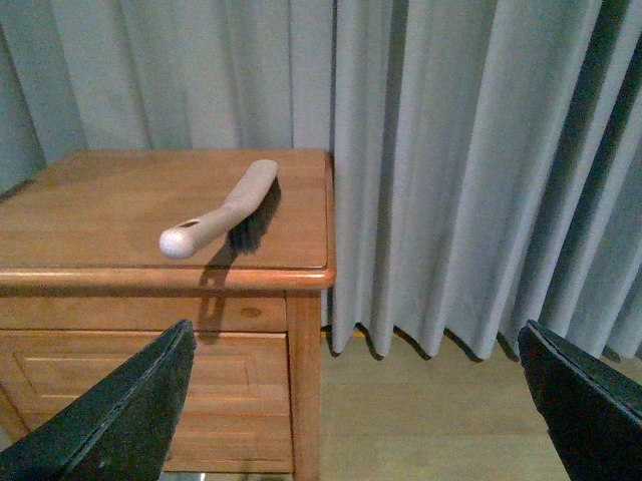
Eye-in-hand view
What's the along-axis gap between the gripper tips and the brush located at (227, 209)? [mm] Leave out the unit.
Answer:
276
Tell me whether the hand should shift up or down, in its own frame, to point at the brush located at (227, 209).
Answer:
down
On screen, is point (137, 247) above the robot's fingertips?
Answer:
yes
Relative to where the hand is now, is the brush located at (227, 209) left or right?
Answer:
left
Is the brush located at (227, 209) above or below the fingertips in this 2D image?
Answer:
above
